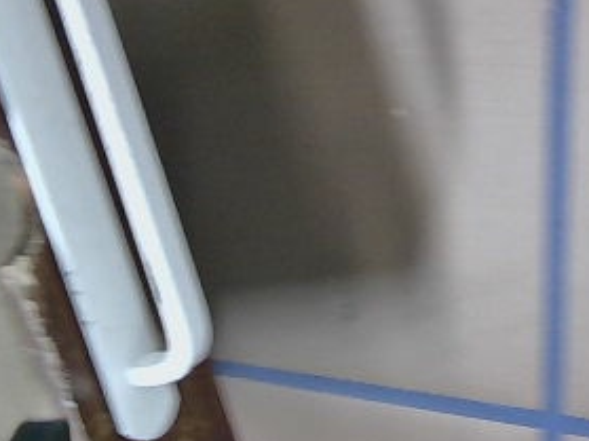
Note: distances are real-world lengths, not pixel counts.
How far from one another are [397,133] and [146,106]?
0.439 feet

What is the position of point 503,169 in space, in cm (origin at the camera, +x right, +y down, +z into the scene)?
(8.9, -2.2, 42.0)

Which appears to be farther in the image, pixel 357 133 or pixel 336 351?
pixel 336 351

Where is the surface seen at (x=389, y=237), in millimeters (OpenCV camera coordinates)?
(44, 8, 459)

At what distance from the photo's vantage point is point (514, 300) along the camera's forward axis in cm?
44.2

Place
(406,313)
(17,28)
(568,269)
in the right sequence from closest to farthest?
(17,28) < (568,269) < (406,313)

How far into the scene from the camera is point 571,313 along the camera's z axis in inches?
17.00

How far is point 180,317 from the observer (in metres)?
0.320

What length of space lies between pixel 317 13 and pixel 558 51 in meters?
0.106

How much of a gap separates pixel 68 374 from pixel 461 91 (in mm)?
202

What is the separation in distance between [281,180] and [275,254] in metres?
0.040

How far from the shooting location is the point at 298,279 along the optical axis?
19.34 inches

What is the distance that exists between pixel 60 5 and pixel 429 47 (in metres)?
0.173

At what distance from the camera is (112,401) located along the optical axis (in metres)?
0.328

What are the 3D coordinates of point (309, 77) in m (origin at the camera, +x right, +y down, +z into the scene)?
(0.007, -0.065, 0.446)

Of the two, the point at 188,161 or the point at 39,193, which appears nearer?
the point at 39,193

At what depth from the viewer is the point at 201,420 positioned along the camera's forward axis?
14.69 inches

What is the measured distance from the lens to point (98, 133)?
0.321 m

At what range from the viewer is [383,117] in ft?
1.432

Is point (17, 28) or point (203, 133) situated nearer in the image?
point (17, 28)

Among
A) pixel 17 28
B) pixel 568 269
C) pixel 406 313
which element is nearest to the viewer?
pixel 17 28

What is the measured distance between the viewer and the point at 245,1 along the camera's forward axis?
1.461 feet
